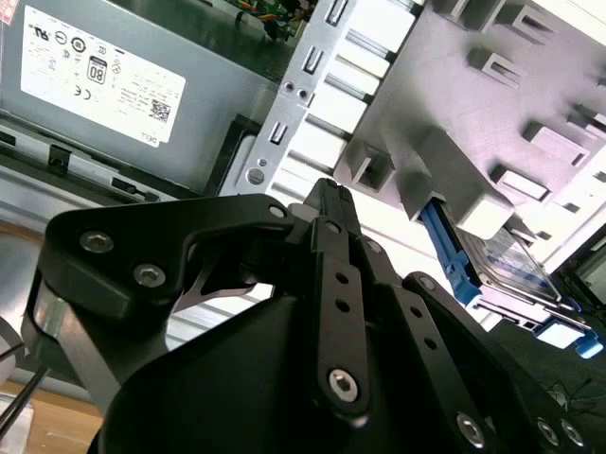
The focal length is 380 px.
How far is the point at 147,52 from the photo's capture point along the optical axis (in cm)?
18.1

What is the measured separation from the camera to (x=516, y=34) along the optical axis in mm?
303

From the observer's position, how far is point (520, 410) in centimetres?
8.1

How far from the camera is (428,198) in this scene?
34.3 centimetres

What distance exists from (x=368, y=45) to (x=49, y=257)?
1.025ft

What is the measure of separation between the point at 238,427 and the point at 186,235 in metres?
0.046

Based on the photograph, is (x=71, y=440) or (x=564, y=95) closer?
(x=564, y=95)

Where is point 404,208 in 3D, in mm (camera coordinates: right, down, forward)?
(103, -16, 376)

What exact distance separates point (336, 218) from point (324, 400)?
8.5cm

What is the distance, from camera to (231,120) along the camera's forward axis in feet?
0.643

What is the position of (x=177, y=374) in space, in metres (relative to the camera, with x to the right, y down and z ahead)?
(-0.020, 0.024, 0.060)

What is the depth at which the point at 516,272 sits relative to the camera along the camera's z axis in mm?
286

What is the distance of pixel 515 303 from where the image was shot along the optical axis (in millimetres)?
260

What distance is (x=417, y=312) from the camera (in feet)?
0.318

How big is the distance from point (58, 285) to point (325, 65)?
138 millimetres

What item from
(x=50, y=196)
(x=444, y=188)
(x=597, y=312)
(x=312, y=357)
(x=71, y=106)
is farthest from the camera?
(x=597, y=312)

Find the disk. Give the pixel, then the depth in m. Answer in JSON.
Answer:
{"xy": [516, 268], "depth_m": 0.294}

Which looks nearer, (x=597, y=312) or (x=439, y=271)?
(x=439, y=271)
